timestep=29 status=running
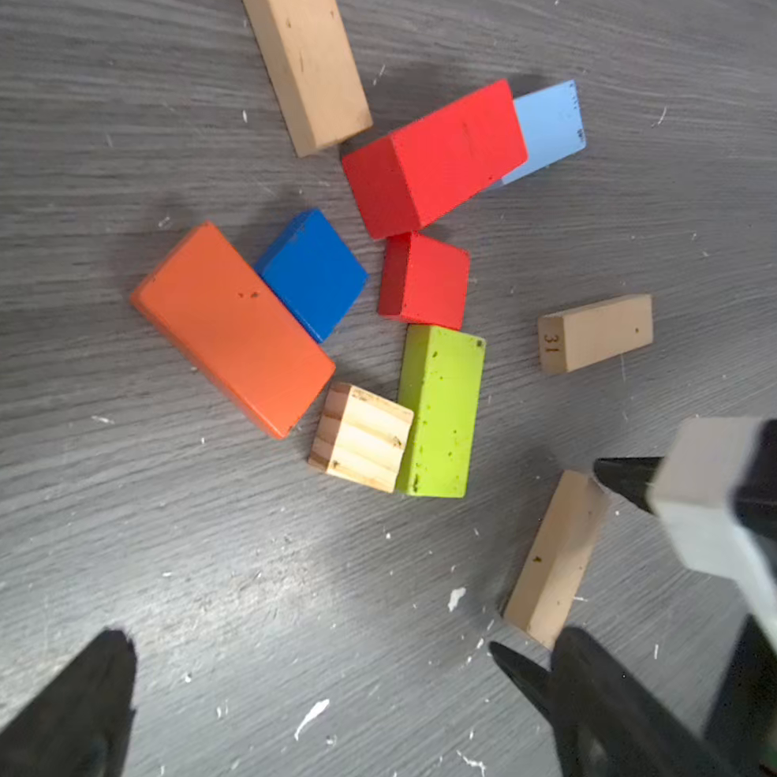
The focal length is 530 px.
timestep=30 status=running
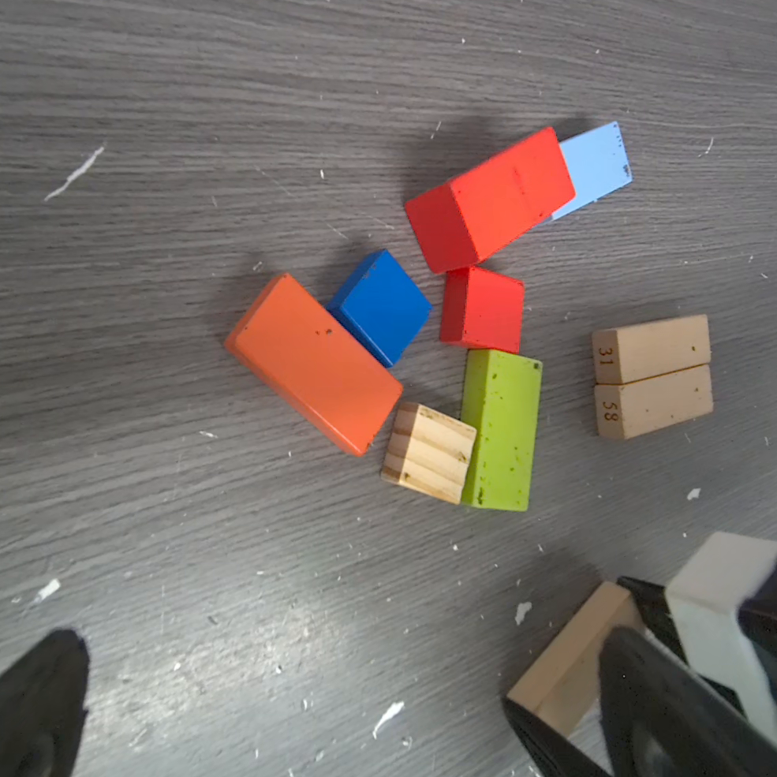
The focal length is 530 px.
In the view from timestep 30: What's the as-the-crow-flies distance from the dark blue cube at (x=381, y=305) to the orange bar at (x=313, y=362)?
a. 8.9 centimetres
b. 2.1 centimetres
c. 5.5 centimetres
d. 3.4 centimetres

d

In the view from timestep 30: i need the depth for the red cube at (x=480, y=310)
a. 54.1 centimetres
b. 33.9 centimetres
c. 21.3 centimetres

c

